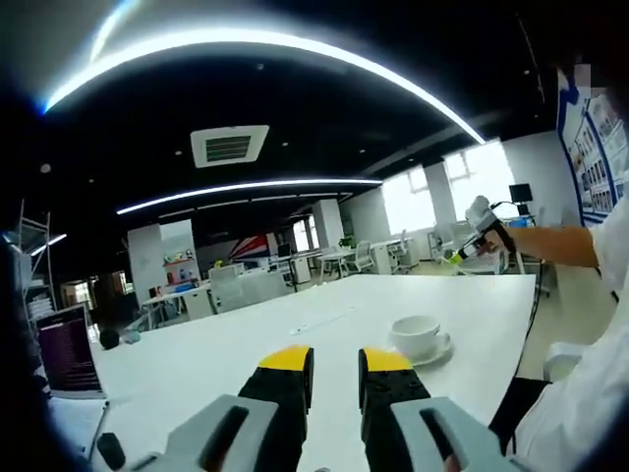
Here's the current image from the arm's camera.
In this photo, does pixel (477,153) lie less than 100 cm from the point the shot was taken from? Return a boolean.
False
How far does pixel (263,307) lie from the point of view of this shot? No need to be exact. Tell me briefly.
About 104 cm from the camera.
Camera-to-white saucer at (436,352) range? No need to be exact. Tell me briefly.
About 33 cm from the camera.
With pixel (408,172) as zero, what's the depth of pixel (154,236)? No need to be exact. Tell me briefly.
-124 cm.
